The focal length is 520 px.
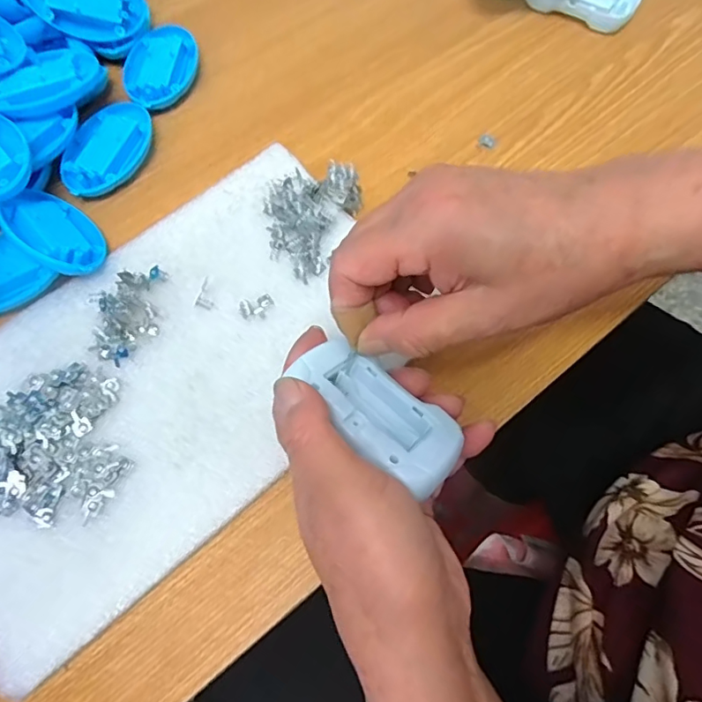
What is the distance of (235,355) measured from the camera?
312mm

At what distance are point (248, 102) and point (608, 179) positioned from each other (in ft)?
0.994

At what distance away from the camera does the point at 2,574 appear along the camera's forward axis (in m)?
0.267

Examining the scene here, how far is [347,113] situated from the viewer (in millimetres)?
404

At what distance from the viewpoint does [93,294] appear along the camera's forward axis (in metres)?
0.326

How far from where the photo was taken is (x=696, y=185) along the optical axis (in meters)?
0.204

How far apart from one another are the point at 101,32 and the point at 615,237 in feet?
1.377

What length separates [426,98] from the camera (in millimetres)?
407

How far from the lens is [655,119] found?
0.389 m

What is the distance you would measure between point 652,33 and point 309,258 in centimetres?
35.1

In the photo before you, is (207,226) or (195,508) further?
(207,226)

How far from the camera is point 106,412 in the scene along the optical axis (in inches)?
11.76

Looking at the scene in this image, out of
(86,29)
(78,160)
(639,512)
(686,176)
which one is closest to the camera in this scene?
(686,176)

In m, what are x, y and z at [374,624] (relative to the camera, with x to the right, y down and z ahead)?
(0.008, 0.097, 0.184)

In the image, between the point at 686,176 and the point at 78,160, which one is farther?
the point at 78,160

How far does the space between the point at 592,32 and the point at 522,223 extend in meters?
0.347

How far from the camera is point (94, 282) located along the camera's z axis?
0.334m

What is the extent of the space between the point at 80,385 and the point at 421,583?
0.748 feet

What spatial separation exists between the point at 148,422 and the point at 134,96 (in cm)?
26.2

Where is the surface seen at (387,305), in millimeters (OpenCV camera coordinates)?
(17, -21, 245)

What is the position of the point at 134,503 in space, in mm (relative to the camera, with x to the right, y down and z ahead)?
(-116, 82, 279)

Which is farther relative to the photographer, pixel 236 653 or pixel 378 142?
pixel 378 142

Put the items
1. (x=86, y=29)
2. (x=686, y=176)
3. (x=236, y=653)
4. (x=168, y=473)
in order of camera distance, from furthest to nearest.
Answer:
(x=86, y=29), (x=168, y=473), (x=236, y=653), (x=686, y=176)
